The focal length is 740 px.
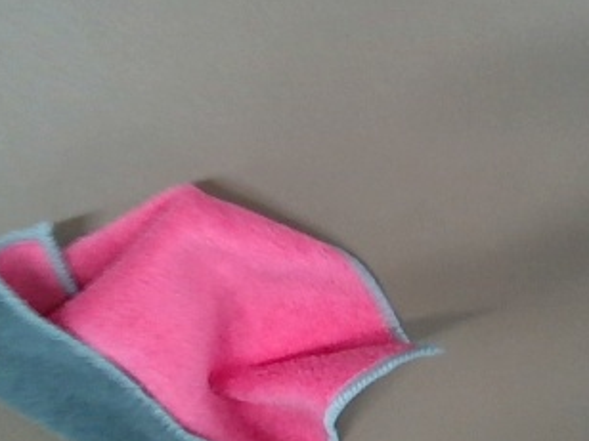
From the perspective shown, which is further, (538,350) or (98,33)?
(538,350)

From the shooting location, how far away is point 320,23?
309 mm

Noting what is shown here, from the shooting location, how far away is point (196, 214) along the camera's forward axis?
31.4 centimetres

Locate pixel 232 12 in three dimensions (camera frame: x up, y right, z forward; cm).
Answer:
(8.5, -2.5, 31.0)

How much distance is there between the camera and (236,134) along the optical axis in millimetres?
322

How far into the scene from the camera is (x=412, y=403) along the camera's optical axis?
1.151 ft

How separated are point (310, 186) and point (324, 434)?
118 millimetres

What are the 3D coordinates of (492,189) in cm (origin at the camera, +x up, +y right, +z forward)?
(1.3, 8.7, 32.3)

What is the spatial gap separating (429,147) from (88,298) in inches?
6.21

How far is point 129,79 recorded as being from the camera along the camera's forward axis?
12.53 inches

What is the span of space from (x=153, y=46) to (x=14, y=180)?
0.280ft

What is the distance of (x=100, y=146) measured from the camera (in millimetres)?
326

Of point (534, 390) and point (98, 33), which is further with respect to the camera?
point (534, 390)

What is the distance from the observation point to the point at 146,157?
1.072 feet

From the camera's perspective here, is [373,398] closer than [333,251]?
No

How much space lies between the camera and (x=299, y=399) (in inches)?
12.83

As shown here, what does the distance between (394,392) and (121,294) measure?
0.136 m

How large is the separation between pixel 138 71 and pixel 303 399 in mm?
157

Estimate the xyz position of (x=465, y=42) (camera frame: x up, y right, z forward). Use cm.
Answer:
(7.4, 7.1, 30.8)

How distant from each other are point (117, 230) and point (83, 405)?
0.264 ft

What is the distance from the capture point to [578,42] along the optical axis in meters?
0.306
